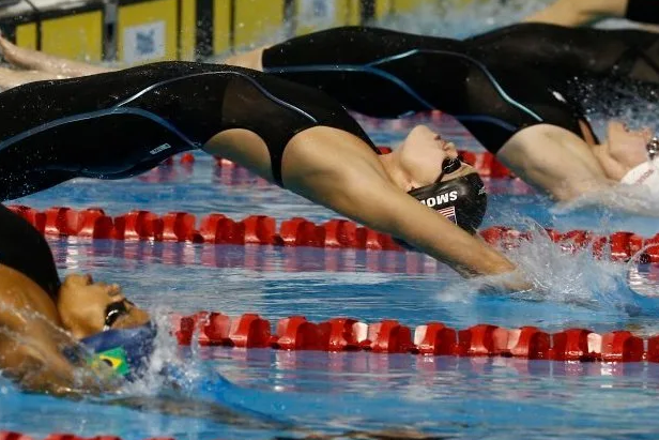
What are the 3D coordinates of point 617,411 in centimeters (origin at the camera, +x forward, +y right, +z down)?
(810, 67, 44)

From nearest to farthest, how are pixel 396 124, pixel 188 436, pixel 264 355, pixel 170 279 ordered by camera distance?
pixel 188 436
pixel 264 355
pixel 170 279
pixel 396 124

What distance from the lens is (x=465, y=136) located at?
57.6ft

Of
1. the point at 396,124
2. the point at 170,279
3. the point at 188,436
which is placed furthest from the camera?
the point at 396,124

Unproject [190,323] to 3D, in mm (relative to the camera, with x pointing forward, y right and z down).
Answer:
(9391, -373, 279)

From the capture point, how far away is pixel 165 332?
24.9 ft

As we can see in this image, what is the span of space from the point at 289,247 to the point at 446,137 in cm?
505

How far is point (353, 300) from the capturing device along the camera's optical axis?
1055cm

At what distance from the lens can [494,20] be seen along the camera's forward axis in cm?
2439

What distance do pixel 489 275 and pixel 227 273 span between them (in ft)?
5.91

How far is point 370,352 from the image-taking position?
367 inches

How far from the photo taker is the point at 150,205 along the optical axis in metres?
13.8

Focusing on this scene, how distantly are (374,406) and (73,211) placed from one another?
15.3ft

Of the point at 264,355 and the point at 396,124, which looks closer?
the point at 264,355

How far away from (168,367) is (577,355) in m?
1.96

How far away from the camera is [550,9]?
1442 cm

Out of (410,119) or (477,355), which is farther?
(410,119)

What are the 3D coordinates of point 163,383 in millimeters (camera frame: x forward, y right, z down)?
(7687, -367, 361)

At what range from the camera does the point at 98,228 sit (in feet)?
40.7

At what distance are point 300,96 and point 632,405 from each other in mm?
1621

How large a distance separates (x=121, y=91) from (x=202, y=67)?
40 centimetres

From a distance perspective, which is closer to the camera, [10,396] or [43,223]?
[10,396]

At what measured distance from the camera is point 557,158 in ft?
40.8
